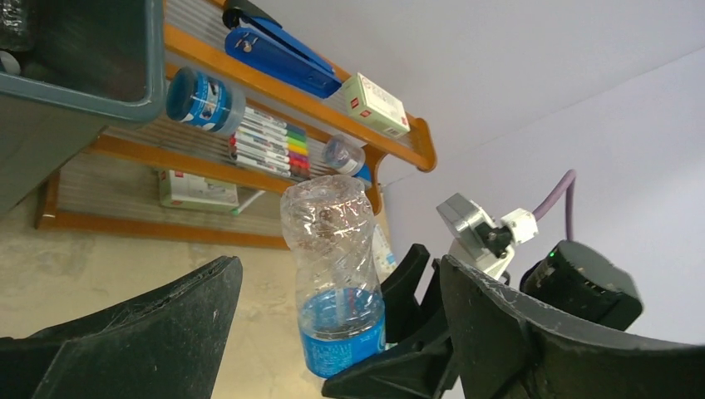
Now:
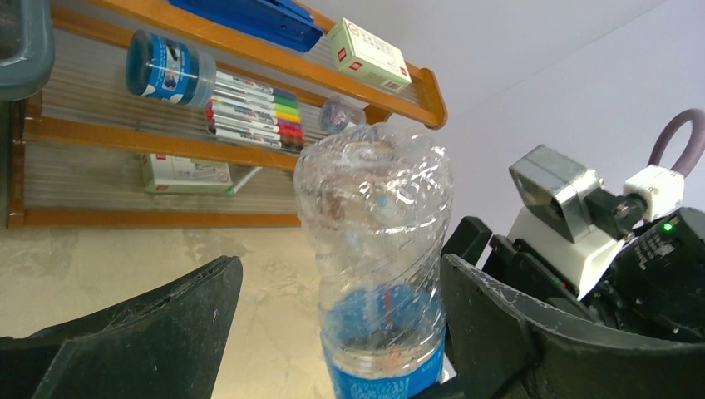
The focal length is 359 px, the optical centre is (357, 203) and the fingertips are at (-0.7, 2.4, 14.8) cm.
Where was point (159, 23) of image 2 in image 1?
[216, 68]
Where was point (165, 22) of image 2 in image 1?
[221, 68]
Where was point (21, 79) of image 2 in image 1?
[143, 117]
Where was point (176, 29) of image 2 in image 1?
[228, 74]
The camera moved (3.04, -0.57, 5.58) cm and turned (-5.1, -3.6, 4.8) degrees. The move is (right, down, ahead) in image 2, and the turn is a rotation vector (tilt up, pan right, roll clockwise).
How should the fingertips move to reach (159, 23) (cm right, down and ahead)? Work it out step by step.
Match in image 1: (216, 68)
Lens distortion: small
With the camera's turn undone = (216, 68) rotated by (5.1, 3.6, -4.8) degrees = (225, 46)
Parallax in x = 225 − 159 = 66 px
Pixels from centre = 225 − 357 = -132 px
Depth = (focal length × move right − pixels from centre × move ahead) ÷ parallax = (359 × 3.04 − (-132) × 5.58) ÷ 66 = (1091.36 − (-736.56)) ÷ 66 = 1827.92 ÷ 66 = 27.7 cm
Right of the camera ≈ -15.5 cm
Down from the camera ≈ -14.0 cm
Offset = (right, down, depth) − fingertips = (-15.5, -14.0, 27.7) − (-0.7, 2.4, 14.8) = (-14.8, -16.4, 12.9) cm
Between the fingers? no
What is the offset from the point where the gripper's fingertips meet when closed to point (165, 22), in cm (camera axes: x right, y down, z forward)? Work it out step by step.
Match in image 1: (221, 68)
Lens distortion: small
With the camera's turn undone = (221, 68) rotated by (5.1, 3.6, -4.8) degrees = (230, 45)
Parallax in x = 230 − 165 = 65 px
Pixels from centre = 230 − 357 = -127 px
Depth = (focal length × move right − pixels from centre × move ahead) ÷ parallax = (359 × 3.04 − (-127) × 5.58) ÷ 65 = (1091.36 − (-708.66)) ÷ 65 = 1800.02 ÷ 65 = 27.7 cm
Right of the camera ≈ -15.0 cm
Down from the camera ≈ -14.1 cm
Offset = (right, down, depth) − fingertips = (-15.0, -14.1, 27.7) − (-0.7, 2.4, 14.8) = (-14.3, -16.5, 12.9) cm
Between the fingers? no
